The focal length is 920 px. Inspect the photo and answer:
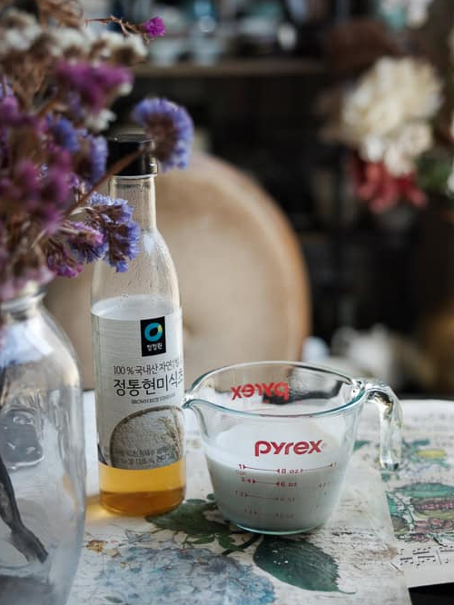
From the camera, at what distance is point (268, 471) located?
67 centimetres

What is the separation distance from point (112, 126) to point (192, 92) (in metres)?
0.38

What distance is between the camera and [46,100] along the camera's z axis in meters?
0.51

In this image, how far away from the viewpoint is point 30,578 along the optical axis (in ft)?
1.98

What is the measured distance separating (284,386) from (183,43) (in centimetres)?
188

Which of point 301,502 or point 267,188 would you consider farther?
point 267,188

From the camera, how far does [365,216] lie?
2.66 meters

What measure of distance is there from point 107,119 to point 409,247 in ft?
7.73

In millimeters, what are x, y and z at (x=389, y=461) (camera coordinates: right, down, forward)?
(130, 127, 735)

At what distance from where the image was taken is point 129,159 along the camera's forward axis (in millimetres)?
511

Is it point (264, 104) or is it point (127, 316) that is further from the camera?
point (264, 104)

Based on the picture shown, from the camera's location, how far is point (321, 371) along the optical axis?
778 mm

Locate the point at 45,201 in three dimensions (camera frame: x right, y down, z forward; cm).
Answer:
(-10, -5, 49)

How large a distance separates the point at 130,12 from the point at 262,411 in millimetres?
1908

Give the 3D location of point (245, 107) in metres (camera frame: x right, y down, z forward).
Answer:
(0.06, -0.60, 2.85)

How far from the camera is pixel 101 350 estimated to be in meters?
0.69

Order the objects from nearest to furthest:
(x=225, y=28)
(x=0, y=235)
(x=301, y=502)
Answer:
(x=0, y=235), (x=301, y=502), (x=225, y=28)

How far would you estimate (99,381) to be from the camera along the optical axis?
2.29 ft

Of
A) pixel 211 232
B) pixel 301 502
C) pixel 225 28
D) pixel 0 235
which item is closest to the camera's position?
pixel 0 235

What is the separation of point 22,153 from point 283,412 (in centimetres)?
36

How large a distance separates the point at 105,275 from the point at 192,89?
2.19m

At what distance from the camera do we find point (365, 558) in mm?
669
